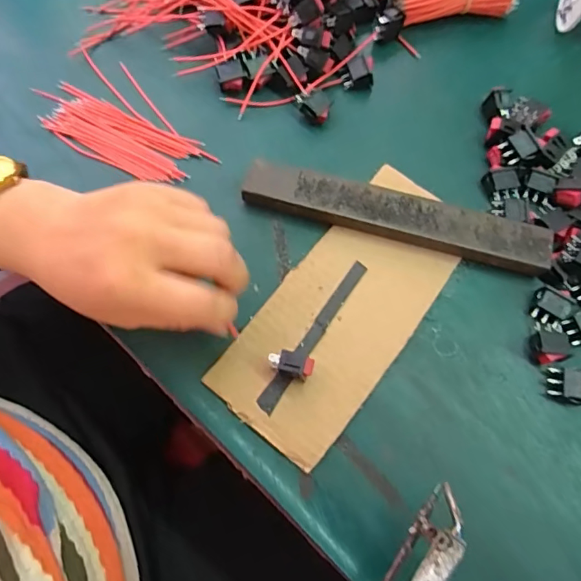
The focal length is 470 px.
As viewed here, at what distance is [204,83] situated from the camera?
35.0 centimetres

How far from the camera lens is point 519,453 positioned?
278 millimetres

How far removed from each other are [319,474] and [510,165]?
0.792 ft

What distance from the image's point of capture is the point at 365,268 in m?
0.31

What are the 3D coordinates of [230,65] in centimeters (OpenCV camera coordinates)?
(-4.4, -16.5, 34.6)

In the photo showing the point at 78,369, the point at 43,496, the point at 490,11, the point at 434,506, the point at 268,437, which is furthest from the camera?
the point at 78,369

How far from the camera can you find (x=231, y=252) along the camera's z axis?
0.24 m

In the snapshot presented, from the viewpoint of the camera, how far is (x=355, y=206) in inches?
12.11

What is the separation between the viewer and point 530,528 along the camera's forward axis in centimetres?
26.3

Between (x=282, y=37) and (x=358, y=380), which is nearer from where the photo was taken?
(x=358, y=380)

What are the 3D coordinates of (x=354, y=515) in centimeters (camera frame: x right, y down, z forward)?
(3.6, 12.6, 26.2)

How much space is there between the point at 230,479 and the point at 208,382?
0.18 metres

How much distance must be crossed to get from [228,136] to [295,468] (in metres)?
0.23

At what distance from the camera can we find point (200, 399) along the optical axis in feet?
0.91

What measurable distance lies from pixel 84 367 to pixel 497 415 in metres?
0.36

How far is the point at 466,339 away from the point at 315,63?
22.0cm

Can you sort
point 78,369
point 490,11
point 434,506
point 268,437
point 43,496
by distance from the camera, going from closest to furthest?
point 434,506
point 268,437
point 43,496
point 490,11
point 78,369

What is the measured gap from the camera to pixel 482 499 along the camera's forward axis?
268 millimetres

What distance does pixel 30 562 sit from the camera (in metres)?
0.29

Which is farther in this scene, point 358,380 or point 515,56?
point 515,56

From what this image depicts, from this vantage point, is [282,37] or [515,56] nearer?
[282,37]

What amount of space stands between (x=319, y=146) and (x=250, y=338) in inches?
5.99

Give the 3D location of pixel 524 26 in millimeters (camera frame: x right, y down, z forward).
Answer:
(194, -219, 390)
